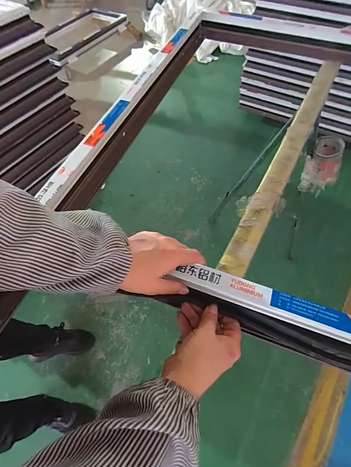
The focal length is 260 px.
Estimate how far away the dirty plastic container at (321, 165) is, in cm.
90.6
